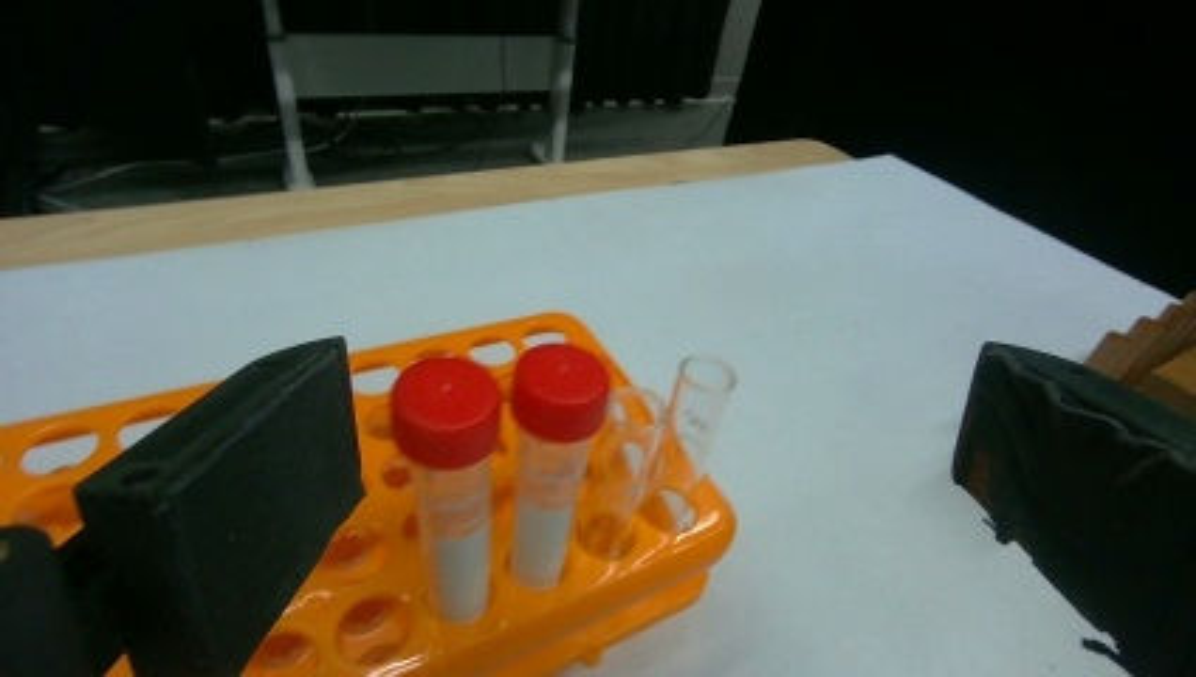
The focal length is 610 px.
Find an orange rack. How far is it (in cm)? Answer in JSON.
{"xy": [359, 627], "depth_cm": 15.7}
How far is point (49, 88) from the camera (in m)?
1.527
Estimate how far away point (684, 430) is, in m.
0.172
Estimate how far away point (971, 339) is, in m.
0.387
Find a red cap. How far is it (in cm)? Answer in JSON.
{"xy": [562, 382], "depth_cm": 12.5}
